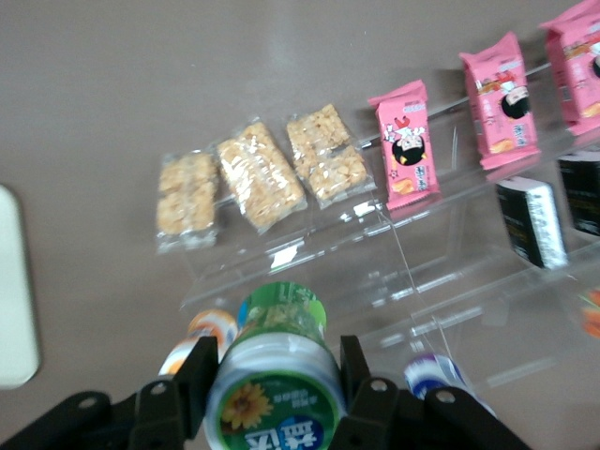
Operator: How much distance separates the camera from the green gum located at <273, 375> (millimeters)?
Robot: 128 mm
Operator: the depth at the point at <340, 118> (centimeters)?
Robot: 40.1 cm
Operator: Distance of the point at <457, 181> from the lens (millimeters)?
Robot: 435 mm
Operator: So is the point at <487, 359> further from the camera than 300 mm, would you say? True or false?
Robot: true
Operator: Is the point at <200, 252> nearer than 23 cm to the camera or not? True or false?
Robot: false
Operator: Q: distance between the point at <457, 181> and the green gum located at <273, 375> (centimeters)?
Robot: 37.9 cm
